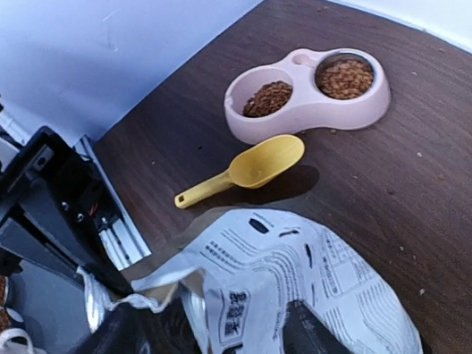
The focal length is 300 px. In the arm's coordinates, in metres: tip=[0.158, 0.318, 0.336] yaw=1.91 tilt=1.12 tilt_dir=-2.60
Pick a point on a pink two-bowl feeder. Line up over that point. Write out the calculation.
Pink two-bowl feeder: at (309, 109)
Where the gripper would land: (308, 339)
Gap right in the image ≈ 0.068 m
Gap up in the image ≈ 0.337 m
Image right, in the arm's axes = (cos(yaw), sin(yaw)) = (cos(1.91), sin(1.91)) = (-0.333, 0.943)
Image up, in the arm's axes = (-sin(yaw), cos(yaw)) = (-0.943, -0.333)
Move = gap right × image right + gap up × image up = 0.068 × (-0.333, 0.943) + 0.337 × (-0.943, -0.333) = (-0.340, -0.048) m
Goal = tip + move = (0.158, 0.318) + (-0.340, -0.048) = (-0.182, 0.270) m
Length of the move = √((-0.340)² + (-0.048)²) = 0.343 m
Lined up before the move (within 0.02 m)? 0.343 ≥ 0.02, so no
